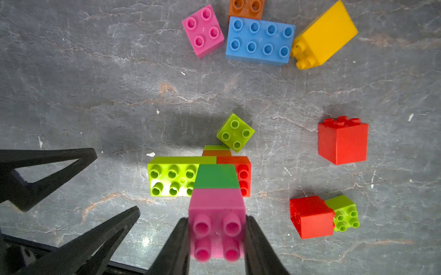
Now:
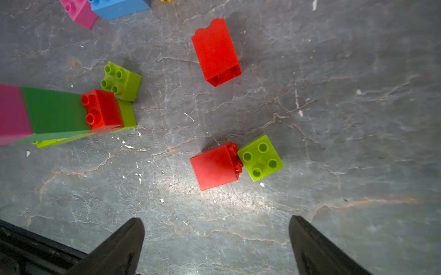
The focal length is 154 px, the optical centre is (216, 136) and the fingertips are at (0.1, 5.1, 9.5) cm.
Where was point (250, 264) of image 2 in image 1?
[301, 274]
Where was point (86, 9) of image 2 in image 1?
[215, 46]
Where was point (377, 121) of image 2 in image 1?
[412, 199]
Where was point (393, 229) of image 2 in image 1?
[394, 256]
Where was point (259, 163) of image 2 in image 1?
[347, 223]
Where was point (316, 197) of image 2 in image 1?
[360, 237]
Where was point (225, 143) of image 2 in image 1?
[313, 197]
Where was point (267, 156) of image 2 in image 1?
[353, 219]
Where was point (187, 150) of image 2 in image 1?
[277, 196]
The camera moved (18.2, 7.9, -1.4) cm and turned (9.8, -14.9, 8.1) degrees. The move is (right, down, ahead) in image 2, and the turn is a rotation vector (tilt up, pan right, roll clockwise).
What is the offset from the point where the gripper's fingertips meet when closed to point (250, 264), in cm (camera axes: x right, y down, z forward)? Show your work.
Same point in image 1: (301, 274)
Lens distortion: small
Corrected for the turn = (301, 274) rotated by (-9.8, 14.9, -8.1) degrees = (429, 357)
Disparity in x = 429 - 250 = 179 px
Pixels from centre = 429 - 216 = 213 px
Depth = (focal length × move right - pixels from centre × move ahead) / disparity = (154 × 18.2 - 213 × (-1.4)) / 179 = (2802.8 - (-298.2)) / 179 = 3101 / 179 = 17.3 cm
Right of the camera ≈ 3.9 cm
Down from the camera ≈ 13.4 cm
Offset = (right, down, depth) - fingertips = (3.9, 13.4, 17.3) - (0.1, 5.1, 9.5) = (3.8, 8.3, 7.8) cm
Is that point where the fingertips would close? no
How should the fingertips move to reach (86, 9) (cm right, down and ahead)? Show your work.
Same point in image 1: (215, 46)
Lens distortion: small
Corrected for the turn = (215, 46) rotated by (-9.8, 14.9, -8.1) degrees = (244, 75)
Disparity in x = 244 - 86 = 158 px
Pixels from centre = 244 - 216 = 28 px
Depth = (focal length × move right - pixels from centre × move ahead) / disparity = (154 × 18.2 - 28 × (-1.4)) / 158 = (2802.8 - (-39.2)) / 158 = 2842 / 158 = 18.0 cm
Right of the camera ≈ -15.1 cm
Down from the camera ≈ -14.0 cm
Offset = (right, down, depth) - fingertips = (-15.1, -14.0, 18.0) - (0.1, 5.1, 9.5) = (-15.2, -19.1, 8.5) cm
Is that point where the fingertips would close? no
